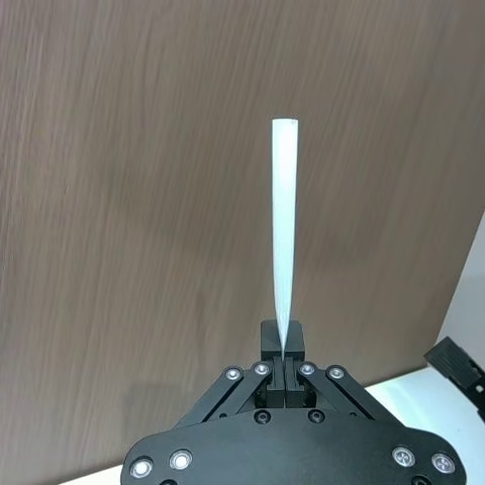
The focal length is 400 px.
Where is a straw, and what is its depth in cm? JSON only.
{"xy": [284, 223], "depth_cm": 16.2}
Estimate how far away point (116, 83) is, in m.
0.266
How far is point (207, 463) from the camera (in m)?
0.113
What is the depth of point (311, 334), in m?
0.504
